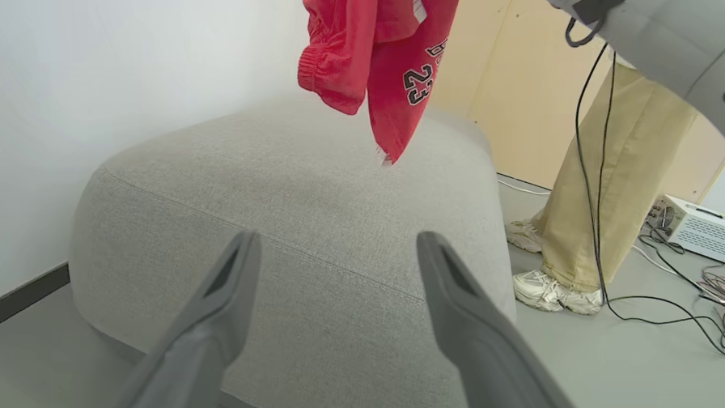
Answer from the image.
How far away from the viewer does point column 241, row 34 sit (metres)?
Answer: 0.96
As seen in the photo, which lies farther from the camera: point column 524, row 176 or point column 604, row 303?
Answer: point column 524, row 176
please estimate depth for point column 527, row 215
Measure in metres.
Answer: 1.72
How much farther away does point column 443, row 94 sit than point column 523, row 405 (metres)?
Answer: 1.95
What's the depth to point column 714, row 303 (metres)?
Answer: 1.42
